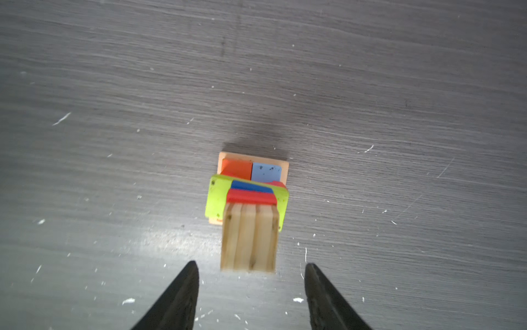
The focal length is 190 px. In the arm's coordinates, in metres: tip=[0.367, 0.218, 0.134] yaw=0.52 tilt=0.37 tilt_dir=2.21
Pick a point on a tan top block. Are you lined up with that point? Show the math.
Tan top block: pixel (249, 237)
Where the gripper would land: (252, 264)
Gap right in the picture: about -0.001 m
Gap up in the picture: about 0.014 m
Picture right, in the arm's axes = (cos(yaw), sin(yaw)) = (cos(0.52), sin(0.52)) = (0.868, 0.497)
Picture up, in the arm's axes = (-sin(yaw), cos(yaw)) = (-0.497, 0.868)
Move = gap right * picture right + gap up * picture up = -0.001 * (0.868, 0.497) + 0.014 * (-0.497, 0.868) = (-0.008, 0.012) m
Target = tip + move = (0.367, 0.218) + (-0.008, 0.012) = (0.359, 0.230) m
Distance to move = sqrt((-0.008)^2 + 0.012^2) = 0.014 m
Lined up (within 0.02 m)? 0.014 < 0.02, so yes
